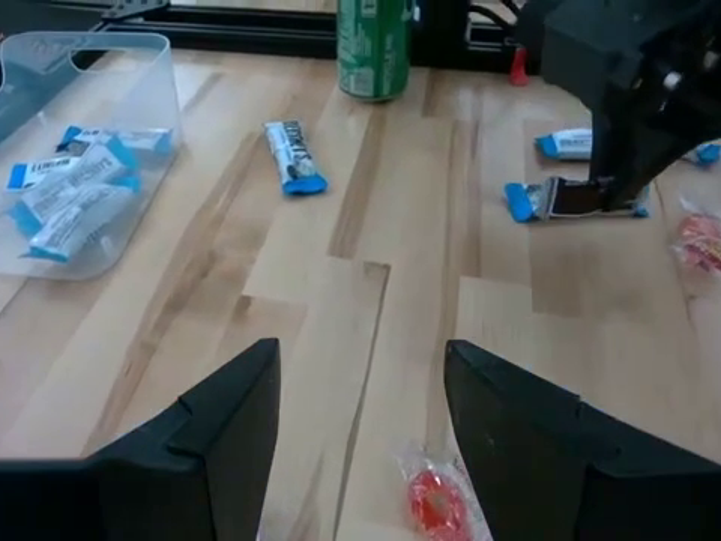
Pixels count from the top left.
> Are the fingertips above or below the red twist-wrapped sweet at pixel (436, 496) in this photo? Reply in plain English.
In the photo, the fingertips are above the red twist-wrapped sweet at pixel (436, 496).
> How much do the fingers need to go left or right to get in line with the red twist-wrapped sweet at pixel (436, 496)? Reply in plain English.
Lining my fingers up with the red twist-wrapped sweet at pixel (436, 496) takes a sideways move of 4.2cm right.
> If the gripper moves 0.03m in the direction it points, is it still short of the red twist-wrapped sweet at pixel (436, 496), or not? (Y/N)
Y
